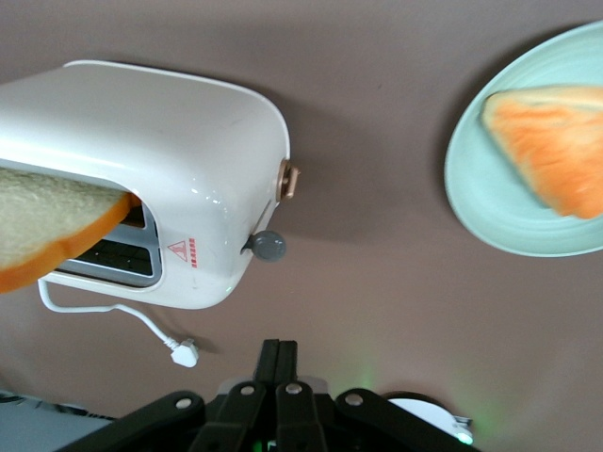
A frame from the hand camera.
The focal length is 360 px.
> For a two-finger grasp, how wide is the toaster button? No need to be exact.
1 inch
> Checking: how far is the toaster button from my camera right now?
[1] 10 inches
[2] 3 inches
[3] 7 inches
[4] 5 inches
[1]
